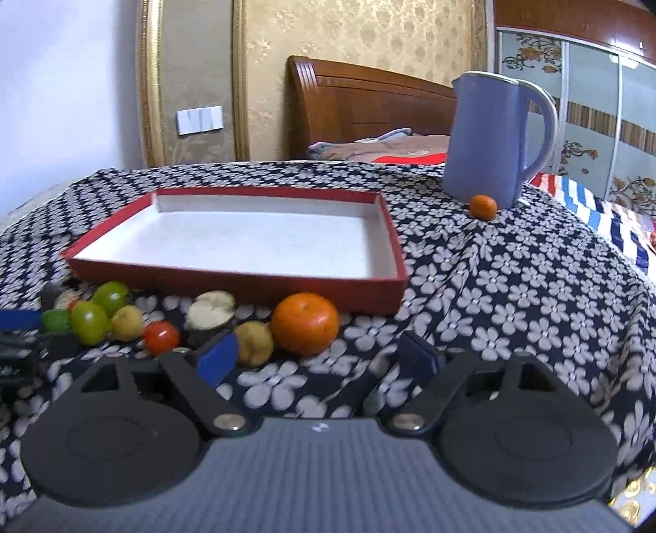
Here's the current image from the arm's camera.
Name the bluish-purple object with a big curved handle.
It is a pitcher or kettle.

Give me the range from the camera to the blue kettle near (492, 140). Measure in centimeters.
approx. 41.9 centimetres

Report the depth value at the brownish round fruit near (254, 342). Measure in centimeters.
approx. 18.2 centimetres

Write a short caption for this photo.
A gripper faces assorted fruit, a shallow box and a pitcher on a floral cloth in a bedroom.

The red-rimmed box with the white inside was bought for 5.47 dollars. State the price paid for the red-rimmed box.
The red-rimmed box cost 5.47 dollars.

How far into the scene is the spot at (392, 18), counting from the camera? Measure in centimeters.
approx. 138.4 centimetres

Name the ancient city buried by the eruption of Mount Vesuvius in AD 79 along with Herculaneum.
Pompeii

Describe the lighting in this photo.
Bright and fairly even indoor light

